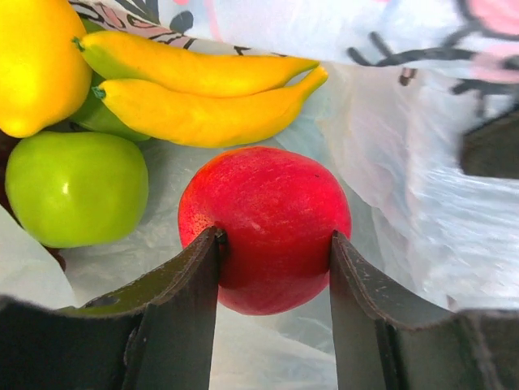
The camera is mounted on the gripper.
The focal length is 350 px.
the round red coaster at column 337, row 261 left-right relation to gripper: Not in this picture
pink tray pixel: Not in frame
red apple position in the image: column 266, row 219
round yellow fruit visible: Yes
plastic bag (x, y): column 478, row 244
